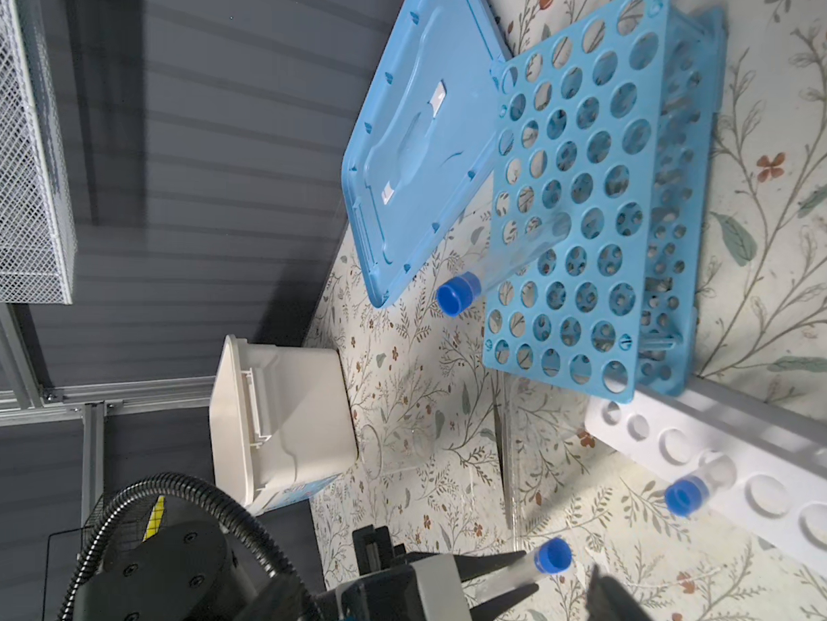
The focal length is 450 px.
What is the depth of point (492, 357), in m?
0.336
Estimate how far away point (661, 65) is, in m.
0.224
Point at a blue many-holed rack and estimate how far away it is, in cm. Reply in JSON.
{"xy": [612, 96], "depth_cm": 24.8}
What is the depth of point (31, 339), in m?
0.745
